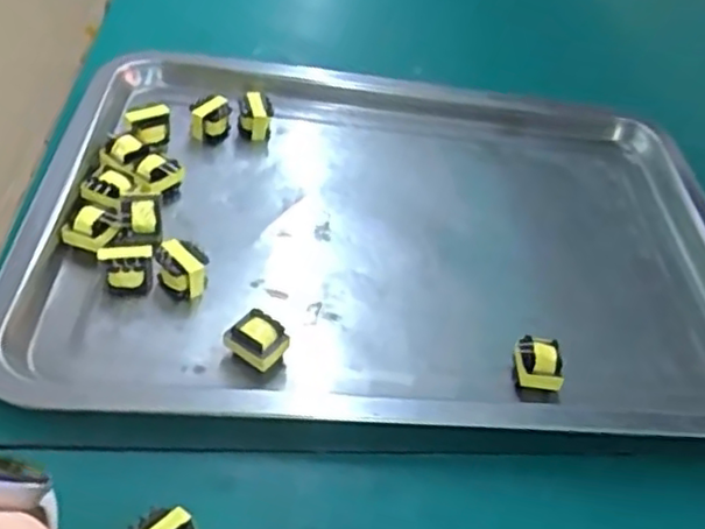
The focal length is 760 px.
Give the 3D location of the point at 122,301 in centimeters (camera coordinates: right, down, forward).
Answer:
(-11.2, 1.8, 37.7)

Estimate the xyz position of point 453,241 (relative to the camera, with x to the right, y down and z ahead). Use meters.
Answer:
(0.058, -0.013, 0.428)

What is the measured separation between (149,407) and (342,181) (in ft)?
0.64

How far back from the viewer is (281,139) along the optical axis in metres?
0.49

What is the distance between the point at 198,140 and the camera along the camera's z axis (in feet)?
1.54

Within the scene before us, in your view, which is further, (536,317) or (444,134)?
(444,134)

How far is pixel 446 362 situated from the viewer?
0.35 metres

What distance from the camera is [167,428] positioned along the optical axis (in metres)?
0.31

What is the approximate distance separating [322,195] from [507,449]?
19.0 cm

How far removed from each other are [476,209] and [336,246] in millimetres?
90

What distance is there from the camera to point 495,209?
446 millimetres

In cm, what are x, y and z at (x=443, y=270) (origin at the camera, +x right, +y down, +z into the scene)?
(4.9, 0.3, 40.9)

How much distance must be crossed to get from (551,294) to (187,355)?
7.33 inches

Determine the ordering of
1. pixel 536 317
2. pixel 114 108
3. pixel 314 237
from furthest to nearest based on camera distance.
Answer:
pixel 114 108, pixel 314 237, pixel 536 317

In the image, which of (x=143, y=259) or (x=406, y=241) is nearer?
(x=143, y=259)

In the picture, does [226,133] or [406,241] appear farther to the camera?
[226,133]

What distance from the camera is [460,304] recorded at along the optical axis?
391 millimetres

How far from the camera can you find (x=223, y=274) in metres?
0.40

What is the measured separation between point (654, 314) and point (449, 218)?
125mm

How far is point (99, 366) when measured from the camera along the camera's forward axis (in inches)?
13.35

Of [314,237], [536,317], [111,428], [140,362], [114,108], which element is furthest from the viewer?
[114,108]

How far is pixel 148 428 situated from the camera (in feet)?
1.03

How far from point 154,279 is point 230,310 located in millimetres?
41
